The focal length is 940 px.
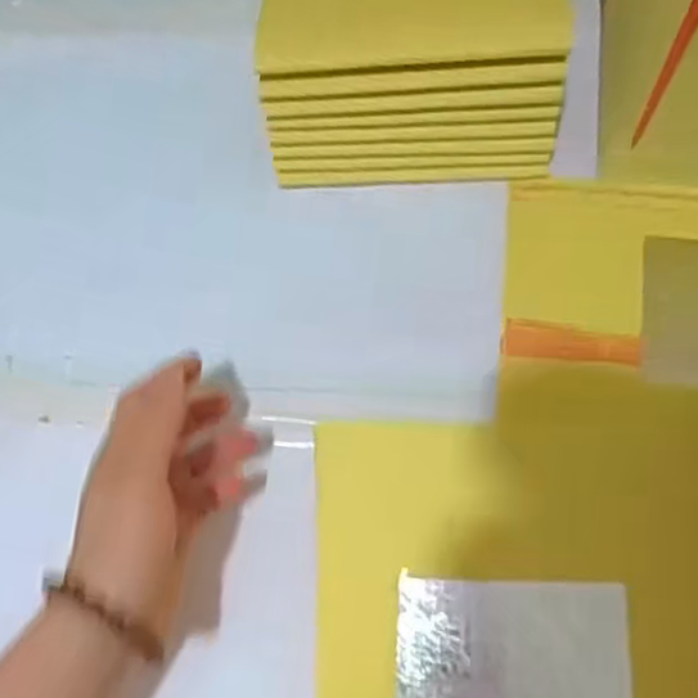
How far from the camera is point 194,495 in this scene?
448 millimetres

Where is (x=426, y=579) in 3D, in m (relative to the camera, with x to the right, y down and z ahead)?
(0.031, 0.092, 0.371)

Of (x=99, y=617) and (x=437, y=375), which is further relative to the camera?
(x=437, y=375)

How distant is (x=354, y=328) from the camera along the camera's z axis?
1.730ft

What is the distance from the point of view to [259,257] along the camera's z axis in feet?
1.787

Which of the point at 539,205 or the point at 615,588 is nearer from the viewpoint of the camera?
the point at 615,588

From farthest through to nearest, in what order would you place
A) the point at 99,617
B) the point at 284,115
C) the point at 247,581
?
the point at 284,115 > the point at 247,581 > the point at 99,617

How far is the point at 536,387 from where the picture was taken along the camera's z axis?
51.0cm

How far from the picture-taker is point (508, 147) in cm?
54.1

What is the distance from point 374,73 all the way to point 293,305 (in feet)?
0.438

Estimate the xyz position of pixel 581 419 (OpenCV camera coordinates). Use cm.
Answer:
(12.4, 3.8, 49.9)

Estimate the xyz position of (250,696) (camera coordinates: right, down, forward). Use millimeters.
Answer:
(-49, 172, 454)

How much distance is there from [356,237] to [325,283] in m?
0.032

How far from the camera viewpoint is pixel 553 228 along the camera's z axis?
55.4 centimetres

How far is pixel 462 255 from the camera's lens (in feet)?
1.747

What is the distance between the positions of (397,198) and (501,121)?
0.071 m

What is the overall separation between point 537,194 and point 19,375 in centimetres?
31.9

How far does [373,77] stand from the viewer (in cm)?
52.1

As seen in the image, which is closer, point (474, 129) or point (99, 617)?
point (99, 617)

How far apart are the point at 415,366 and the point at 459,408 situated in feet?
0.112

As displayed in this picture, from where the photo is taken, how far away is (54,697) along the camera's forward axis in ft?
1.112

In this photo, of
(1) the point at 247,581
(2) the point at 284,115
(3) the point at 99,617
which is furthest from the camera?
(2) the point at 284,115

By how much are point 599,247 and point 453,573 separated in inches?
9.73
